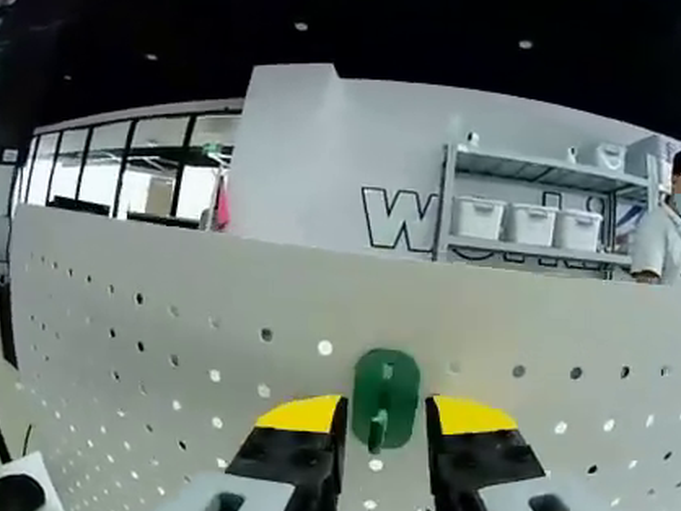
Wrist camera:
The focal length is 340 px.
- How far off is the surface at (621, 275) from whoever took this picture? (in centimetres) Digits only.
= 221
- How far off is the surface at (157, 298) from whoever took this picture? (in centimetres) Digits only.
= 15
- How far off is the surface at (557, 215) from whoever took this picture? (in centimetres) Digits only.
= 189
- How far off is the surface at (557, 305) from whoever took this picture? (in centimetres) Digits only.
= 11
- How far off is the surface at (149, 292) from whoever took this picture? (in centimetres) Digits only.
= 15
